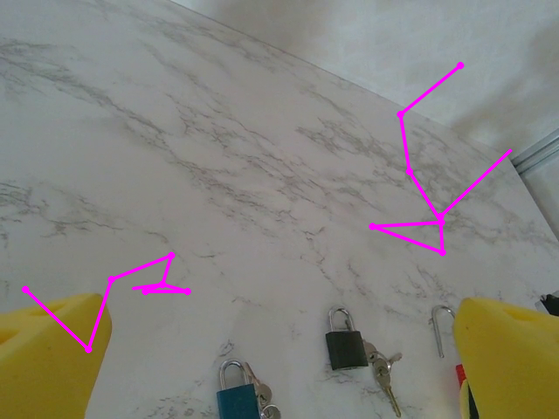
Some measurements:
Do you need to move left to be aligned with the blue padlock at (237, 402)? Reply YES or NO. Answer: YES
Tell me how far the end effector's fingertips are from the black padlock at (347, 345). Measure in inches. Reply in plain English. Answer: 7.9 in away.
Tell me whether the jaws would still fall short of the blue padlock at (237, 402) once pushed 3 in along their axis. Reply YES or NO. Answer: NO
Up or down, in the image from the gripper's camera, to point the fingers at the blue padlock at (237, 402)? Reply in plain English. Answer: It has to go down to point at the blue padlock at (237, 402).
